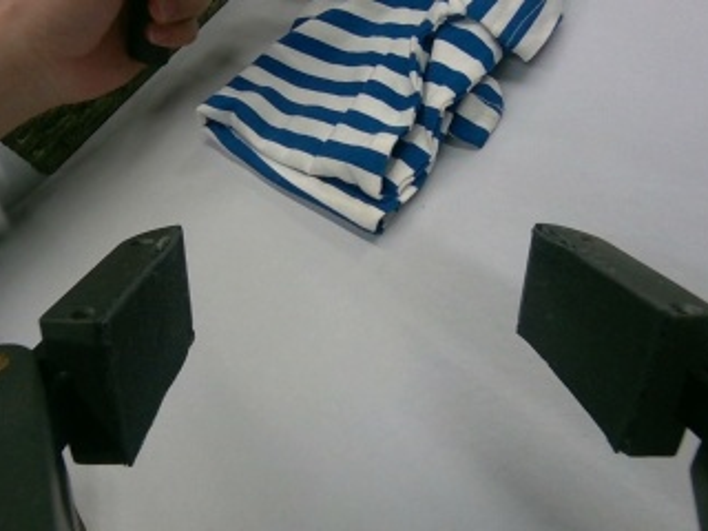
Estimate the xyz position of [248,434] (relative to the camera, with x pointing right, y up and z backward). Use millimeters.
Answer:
(-40, -65, -181)

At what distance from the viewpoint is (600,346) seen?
0.277 ft

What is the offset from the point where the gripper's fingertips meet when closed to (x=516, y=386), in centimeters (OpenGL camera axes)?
(5.1, -3.2, -4.5)

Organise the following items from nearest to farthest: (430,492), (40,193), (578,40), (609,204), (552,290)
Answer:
(552,290), (430,492), (609,204), (578,40), (40,193)

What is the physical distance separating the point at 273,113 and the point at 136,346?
0.657 ft

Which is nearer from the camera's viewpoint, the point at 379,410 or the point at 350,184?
the point at 379,410

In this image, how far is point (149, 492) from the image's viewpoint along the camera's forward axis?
0.184 m

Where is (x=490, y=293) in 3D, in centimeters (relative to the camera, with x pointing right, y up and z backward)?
(4.8, -1.0, -17.6)

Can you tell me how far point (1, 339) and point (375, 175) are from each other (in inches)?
9.40

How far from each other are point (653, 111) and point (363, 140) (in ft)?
0.365

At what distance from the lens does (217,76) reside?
1.037 ft

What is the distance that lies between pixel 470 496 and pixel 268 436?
0.074 m

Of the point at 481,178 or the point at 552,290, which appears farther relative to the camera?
the point at 481,178

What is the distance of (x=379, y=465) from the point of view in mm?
160

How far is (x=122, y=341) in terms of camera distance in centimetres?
7.1

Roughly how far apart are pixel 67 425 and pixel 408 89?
0.629 ft

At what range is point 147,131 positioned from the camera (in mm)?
315

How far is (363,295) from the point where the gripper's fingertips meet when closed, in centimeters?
8.1

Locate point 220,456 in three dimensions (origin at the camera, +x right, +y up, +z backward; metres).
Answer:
(-0.051, -0.073, -0.181)

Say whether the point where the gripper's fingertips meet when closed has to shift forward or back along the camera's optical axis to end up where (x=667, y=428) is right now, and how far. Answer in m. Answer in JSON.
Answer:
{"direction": "back", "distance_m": 0.035}

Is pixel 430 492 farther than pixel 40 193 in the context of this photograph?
No

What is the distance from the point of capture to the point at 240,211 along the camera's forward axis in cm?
24.4

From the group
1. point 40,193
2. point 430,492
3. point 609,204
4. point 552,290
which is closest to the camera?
point 552,290

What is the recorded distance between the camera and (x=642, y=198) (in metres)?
0.174

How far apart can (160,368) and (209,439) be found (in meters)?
0.115

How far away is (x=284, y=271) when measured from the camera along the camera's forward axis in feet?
0.704

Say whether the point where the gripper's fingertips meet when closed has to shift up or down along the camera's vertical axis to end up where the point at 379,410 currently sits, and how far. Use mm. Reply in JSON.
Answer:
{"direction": "down", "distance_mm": 44}
